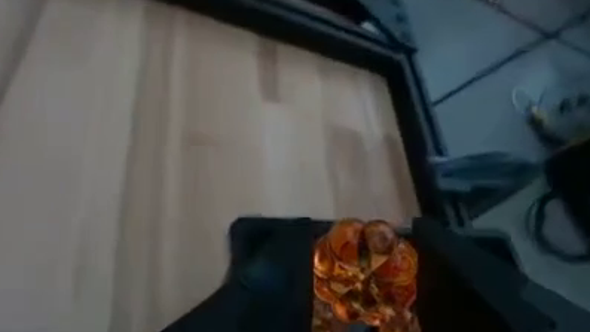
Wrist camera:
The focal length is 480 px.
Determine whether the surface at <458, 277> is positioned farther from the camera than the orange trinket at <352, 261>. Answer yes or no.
no
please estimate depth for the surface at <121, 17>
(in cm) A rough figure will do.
roughly 26cm
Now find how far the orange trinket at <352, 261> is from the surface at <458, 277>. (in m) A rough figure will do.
roughly 0.03m
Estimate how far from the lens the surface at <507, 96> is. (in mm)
roughly 2293mm
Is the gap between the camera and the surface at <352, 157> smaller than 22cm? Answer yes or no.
no
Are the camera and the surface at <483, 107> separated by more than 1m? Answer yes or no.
yes
